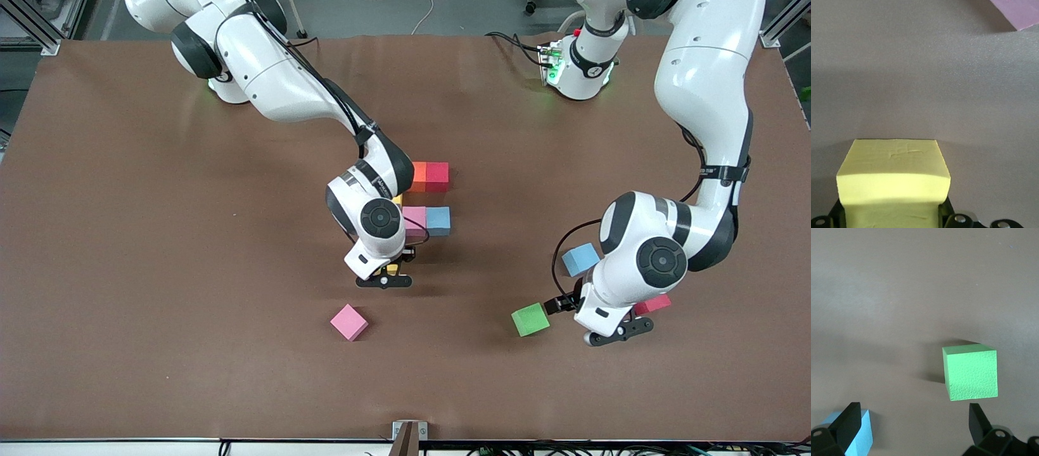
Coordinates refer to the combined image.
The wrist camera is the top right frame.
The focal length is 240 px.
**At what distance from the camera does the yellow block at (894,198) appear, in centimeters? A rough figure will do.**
13

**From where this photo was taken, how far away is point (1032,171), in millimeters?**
199

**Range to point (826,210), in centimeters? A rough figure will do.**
19

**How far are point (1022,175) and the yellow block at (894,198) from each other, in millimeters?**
121

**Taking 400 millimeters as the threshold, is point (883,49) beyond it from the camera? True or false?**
False

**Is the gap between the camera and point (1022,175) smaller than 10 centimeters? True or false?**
False

